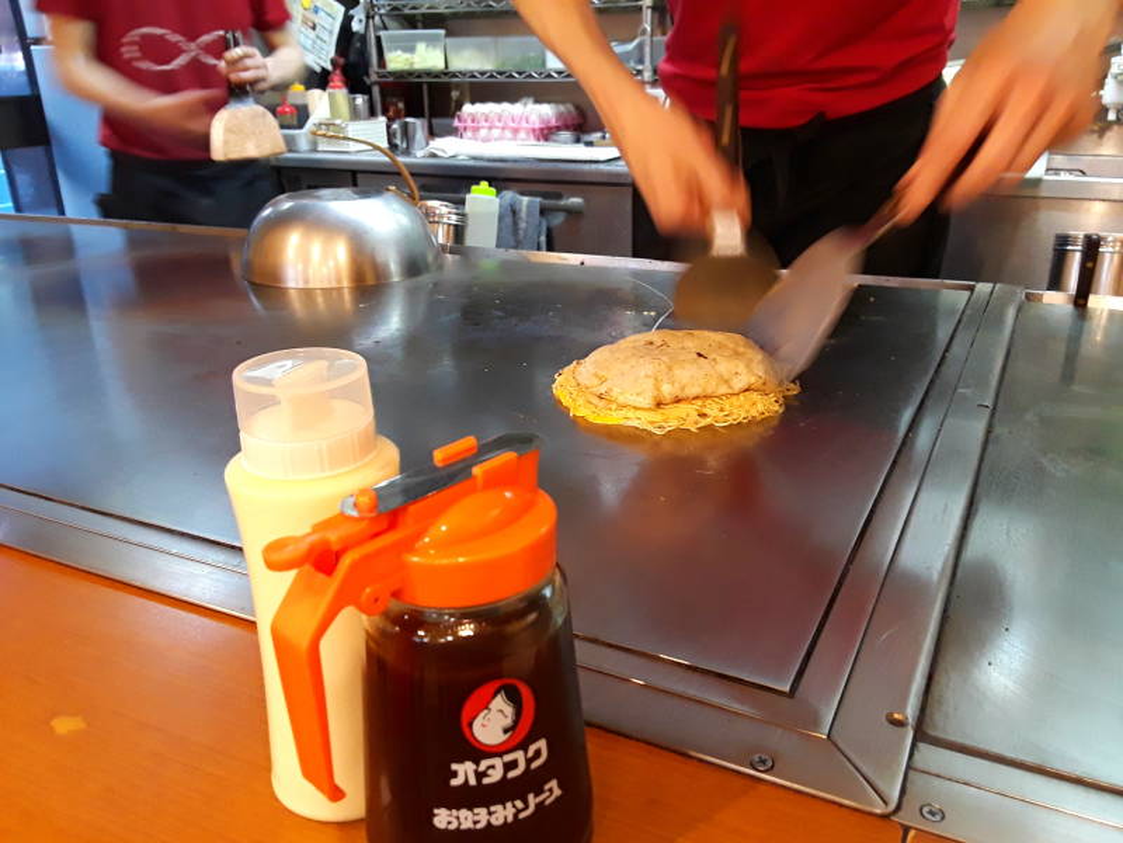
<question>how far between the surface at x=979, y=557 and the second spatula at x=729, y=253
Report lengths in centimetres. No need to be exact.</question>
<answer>32</answer>
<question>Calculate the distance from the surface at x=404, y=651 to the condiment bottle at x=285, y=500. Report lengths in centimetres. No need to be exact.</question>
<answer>9</answer>
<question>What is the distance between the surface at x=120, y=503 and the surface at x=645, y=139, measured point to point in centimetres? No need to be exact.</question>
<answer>44</answer>
